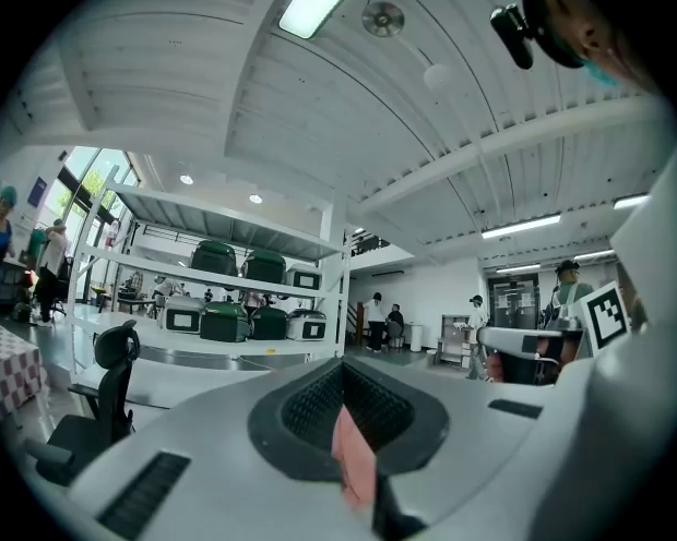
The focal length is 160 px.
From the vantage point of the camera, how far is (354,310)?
17.412 feet

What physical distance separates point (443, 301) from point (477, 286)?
3.069ft

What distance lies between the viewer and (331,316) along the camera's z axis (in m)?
1.746

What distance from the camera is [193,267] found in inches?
35.32

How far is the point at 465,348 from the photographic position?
9.430 feet

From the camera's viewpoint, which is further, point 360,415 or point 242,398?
point 360,415

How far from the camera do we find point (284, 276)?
4.098 feet

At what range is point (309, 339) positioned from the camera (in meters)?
1.302

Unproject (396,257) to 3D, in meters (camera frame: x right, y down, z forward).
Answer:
(1.475, -0.319, 4.027)

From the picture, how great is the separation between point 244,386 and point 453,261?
4.923m

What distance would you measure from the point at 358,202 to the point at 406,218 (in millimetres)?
901

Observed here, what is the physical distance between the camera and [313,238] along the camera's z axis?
1287 mm

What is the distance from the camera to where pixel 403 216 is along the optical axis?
8.481ft

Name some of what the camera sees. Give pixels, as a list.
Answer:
- pink chair [356, 460]

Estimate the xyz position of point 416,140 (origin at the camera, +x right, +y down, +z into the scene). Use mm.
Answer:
(756, -1266, 1265)

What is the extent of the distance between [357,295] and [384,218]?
12.152 feet

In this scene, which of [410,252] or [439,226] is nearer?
[439,226]
